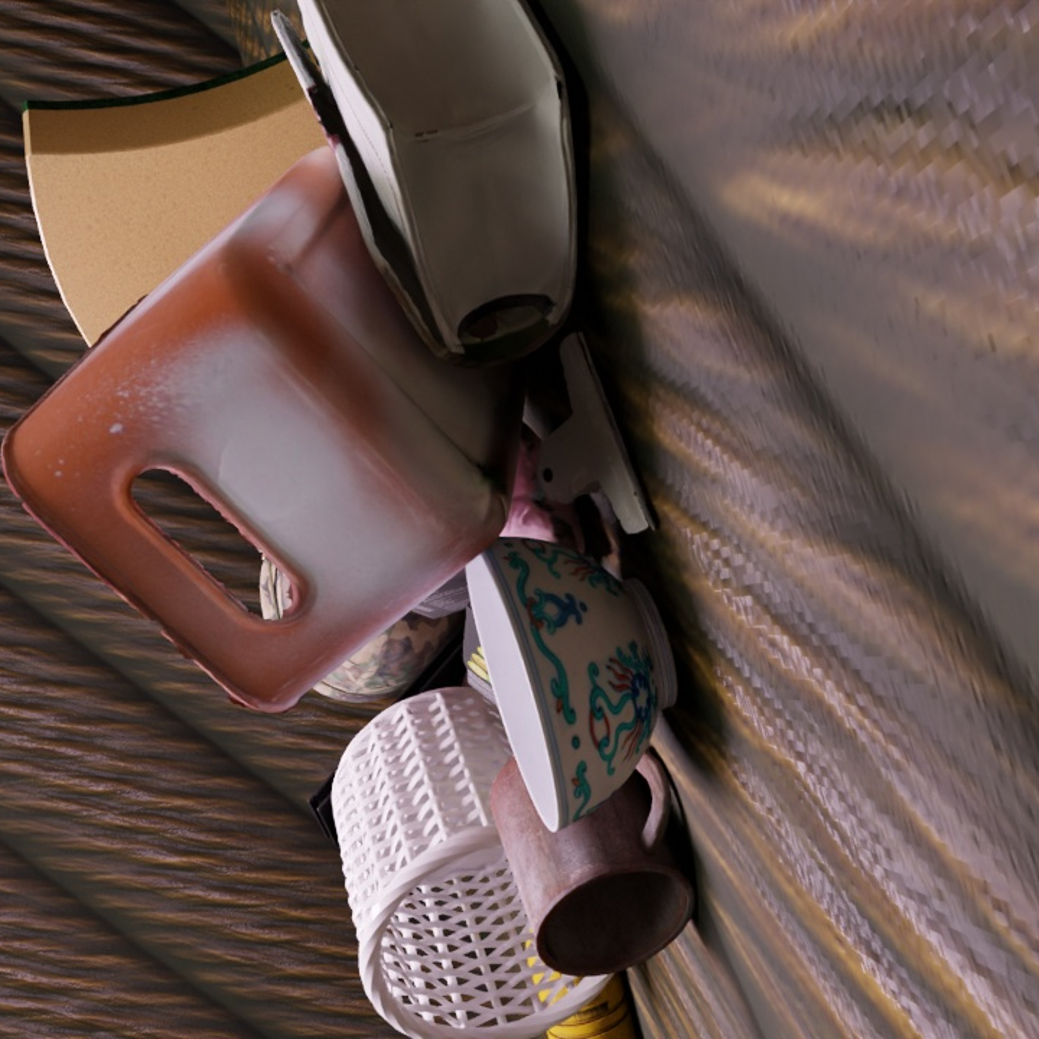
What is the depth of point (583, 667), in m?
0.600
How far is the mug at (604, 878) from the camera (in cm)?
73.3
